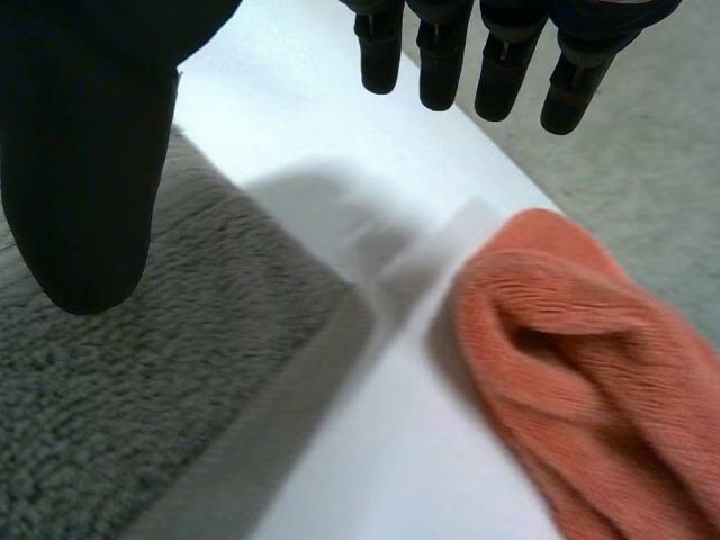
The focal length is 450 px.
The depth of point 599,504 is 15.6 centimetres.
The estimated distance from the orange cloth seen at 585,372 to point 59,417 is 16.1 centimetres.
A string stretched from point 424,438 to point 50,456 would measure 11.3 centimetres.
The estimated distance from point 599,504 to point 317,132 is 21.7 centimetres.
